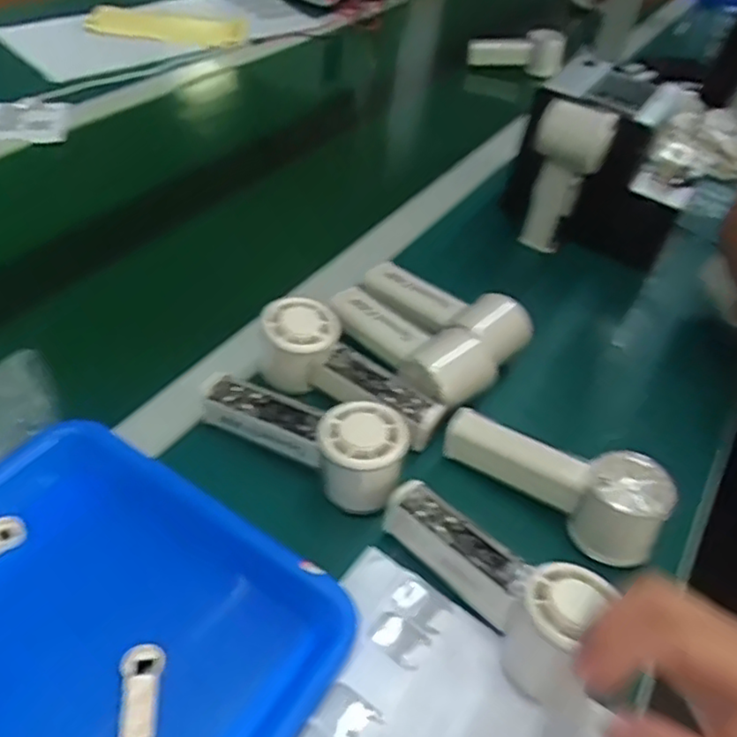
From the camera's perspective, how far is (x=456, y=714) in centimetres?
36.5

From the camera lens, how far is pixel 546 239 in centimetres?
69.3

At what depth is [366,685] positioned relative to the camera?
371 millimetres

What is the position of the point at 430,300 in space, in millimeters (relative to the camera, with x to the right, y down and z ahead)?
(55, -60, 574)

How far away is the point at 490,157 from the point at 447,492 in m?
0.367

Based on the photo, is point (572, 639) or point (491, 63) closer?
point (572, 639)

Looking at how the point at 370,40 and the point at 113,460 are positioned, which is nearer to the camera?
the point at 113,460

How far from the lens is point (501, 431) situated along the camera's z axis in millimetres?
468

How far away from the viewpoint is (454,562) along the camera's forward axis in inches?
15.77

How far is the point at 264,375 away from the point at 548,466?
229 mm

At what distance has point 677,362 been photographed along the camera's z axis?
57.6 cm

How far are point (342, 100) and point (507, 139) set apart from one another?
2.909ft

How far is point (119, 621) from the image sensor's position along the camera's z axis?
398 millimetres

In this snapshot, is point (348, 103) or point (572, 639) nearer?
point (572, 639)

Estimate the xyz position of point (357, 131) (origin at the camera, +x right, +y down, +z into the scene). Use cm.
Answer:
(-2.7, -55.1, 150.7)

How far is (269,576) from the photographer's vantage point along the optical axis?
1.304 ft

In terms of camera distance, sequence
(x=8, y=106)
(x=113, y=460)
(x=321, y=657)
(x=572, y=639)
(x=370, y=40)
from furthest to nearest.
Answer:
1. (x=370, y=40)
2. (x=8, y=106)
3. (x=113, y=460)
4. (x=321, y=657)
5. (x=572, y=639)

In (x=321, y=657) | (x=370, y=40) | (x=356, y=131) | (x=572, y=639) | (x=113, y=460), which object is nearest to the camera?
(x=572, y=639)

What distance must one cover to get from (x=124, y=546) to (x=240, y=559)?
0.250ft

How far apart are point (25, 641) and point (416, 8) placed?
2.535m

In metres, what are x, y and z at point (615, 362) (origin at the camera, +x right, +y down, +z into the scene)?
(0.237, -0.006, 0.624)

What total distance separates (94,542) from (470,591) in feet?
0.782

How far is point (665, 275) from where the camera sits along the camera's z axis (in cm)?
72.3
